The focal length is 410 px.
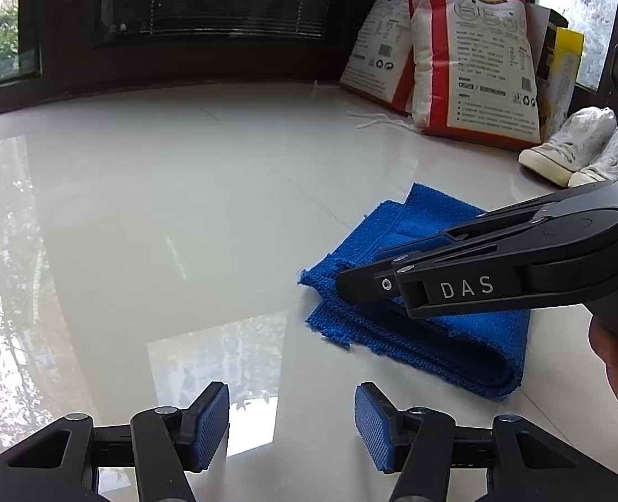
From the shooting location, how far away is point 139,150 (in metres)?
0.42

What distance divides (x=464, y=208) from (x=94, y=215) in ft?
0.95

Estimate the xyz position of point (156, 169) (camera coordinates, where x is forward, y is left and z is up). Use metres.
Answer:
(0.380, 0.147, 0.082)

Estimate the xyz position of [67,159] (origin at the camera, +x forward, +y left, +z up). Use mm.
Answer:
(389, 261, 106)

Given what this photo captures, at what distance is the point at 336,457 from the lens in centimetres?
15.4

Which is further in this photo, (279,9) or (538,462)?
(279,9)

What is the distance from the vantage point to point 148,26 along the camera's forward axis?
0.67 meters

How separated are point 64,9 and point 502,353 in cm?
79.8

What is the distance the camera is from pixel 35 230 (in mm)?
267

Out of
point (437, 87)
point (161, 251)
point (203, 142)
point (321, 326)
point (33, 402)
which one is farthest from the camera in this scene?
point (437, 87)

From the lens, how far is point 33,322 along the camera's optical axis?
0.623 ft

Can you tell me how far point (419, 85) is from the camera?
600 mm

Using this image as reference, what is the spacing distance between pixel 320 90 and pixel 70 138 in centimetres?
50.8

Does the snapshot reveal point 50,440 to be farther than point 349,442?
No

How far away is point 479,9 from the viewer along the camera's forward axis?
53.2 centimetres

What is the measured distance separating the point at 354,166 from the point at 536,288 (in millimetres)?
340

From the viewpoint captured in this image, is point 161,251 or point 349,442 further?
point 161,251

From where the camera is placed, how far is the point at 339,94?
0.79 meters

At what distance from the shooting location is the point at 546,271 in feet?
0.38

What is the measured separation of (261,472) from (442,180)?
0.39m

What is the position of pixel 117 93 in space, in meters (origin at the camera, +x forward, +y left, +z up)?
(0.664, 0.345, 0.298)

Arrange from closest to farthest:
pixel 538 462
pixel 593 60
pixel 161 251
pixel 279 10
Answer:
pixel 538 462, pixel 161 251, pixel 593 60, pixel 279 10
